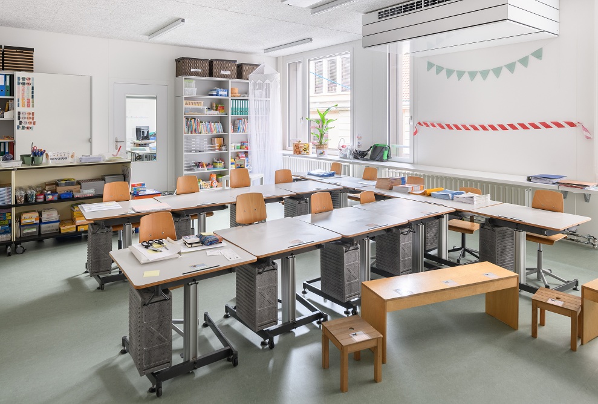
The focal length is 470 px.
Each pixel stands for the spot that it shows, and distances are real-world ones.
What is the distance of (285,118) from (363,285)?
8040 mm

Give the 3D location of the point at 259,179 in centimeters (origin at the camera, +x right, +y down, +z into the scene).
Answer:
(-83, -46, 970)

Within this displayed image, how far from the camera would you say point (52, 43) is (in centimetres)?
802

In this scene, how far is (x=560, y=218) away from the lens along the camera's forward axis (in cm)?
457

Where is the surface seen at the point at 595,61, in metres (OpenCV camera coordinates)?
(3.64, -1.72, 5.75)

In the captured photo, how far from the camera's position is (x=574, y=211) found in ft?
20.2

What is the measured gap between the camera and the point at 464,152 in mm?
7414

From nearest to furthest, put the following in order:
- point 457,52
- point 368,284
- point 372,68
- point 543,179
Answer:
point 368,284 → point 543,179 → point 457,52 → point 372,68

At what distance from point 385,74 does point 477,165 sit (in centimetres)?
243

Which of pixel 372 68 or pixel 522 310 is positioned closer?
pixel 522 310

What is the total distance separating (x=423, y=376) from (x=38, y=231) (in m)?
5.33

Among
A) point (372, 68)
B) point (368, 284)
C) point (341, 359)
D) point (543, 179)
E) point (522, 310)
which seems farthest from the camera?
point (372, 68)

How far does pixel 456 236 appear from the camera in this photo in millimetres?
6863

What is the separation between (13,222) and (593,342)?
634 cm

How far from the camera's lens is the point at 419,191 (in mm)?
6039

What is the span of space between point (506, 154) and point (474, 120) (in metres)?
0.74

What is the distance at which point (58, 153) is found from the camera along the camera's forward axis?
250 inches

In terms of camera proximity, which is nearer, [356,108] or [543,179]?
[543,179]

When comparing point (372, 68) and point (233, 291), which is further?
point (372, 68)

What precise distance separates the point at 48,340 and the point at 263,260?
1841mm

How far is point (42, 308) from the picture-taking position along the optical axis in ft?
14.2

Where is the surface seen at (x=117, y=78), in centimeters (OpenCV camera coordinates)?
(-342, -232, 879)

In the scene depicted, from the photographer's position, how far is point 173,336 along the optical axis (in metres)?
3.72
